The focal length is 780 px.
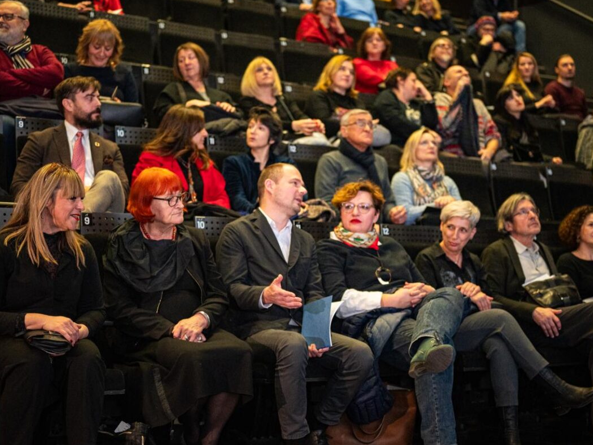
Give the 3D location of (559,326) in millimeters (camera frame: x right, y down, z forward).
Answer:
(1261, 497, 3727)

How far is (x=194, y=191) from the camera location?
4.03 metres

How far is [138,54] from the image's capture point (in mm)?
5550

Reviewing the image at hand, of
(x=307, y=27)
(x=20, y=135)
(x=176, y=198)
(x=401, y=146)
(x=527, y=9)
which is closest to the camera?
(x=176, y=198)

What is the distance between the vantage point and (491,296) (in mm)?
3998

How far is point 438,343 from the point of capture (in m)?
3.13

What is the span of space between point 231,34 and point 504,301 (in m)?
3.17

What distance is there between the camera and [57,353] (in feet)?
8.51

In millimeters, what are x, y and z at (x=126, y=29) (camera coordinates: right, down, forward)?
(-1212, -1376, 5534)

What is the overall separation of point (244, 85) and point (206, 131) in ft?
3.30

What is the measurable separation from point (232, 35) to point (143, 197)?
10.3 feet

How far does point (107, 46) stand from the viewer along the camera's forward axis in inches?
185

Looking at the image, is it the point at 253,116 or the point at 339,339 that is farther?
the point at 253,116

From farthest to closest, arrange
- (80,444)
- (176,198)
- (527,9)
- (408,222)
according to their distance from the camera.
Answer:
(527,9) > (408,222) > (176,198) > (80,444)

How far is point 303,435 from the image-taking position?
297 centimetres

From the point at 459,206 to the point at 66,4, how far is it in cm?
325

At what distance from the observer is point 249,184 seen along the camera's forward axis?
4.28 metres

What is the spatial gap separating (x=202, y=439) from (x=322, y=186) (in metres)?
1.91

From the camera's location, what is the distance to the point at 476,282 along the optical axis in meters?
3.98

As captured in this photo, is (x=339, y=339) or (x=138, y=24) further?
(x=138, y=24)

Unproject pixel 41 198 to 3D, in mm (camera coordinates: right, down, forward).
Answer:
(-912, -86, 2772)

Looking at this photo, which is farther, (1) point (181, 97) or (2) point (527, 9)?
(2) point (527, 9)

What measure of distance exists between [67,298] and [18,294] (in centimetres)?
18
